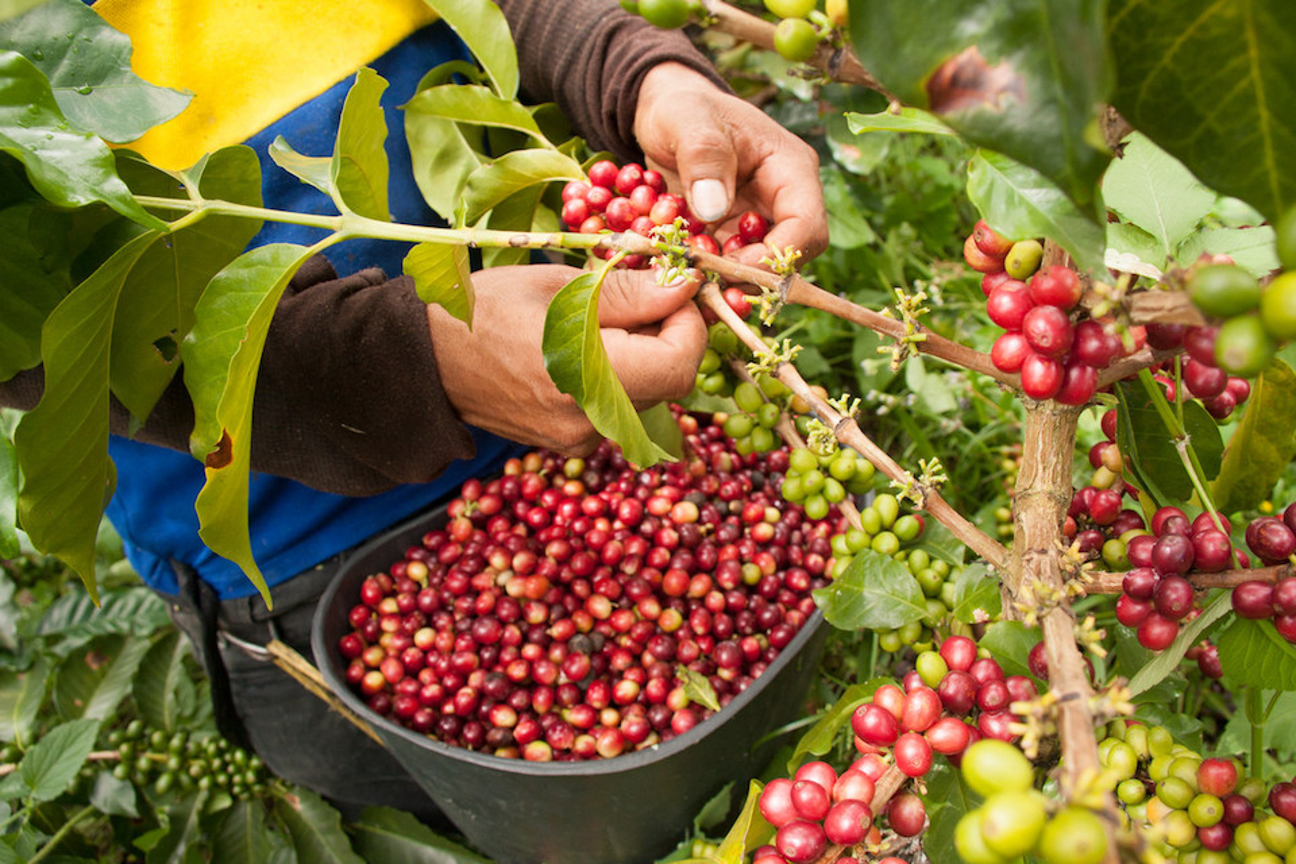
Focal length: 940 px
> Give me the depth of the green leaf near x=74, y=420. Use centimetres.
About 44.7 cm
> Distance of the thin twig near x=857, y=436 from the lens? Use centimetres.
About 43.9 cm
